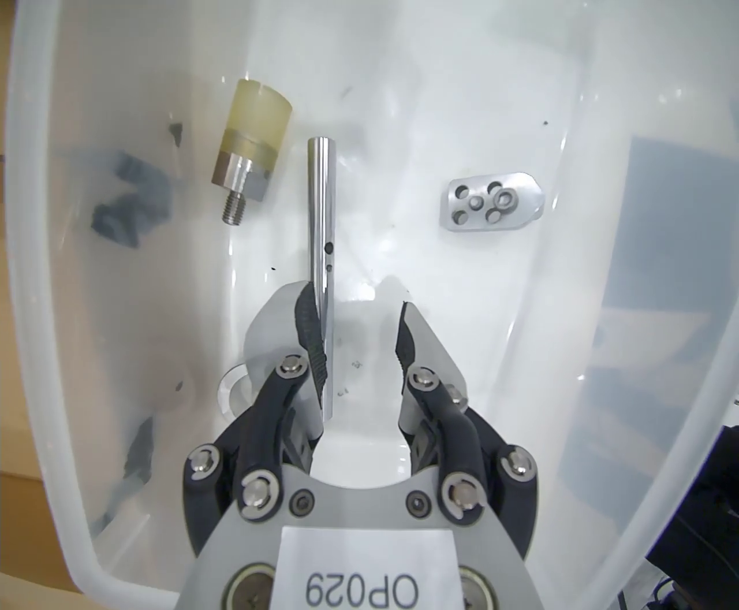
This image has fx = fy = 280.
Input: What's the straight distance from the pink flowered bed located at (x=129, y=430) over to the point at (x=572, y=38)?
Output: This photo doesn't show any pink flowered bed.
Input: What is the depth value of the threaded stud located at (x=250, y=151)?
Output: 4.5 inches.
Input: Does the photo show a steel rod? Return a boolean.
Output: True
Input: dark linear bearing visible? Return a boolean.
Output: False
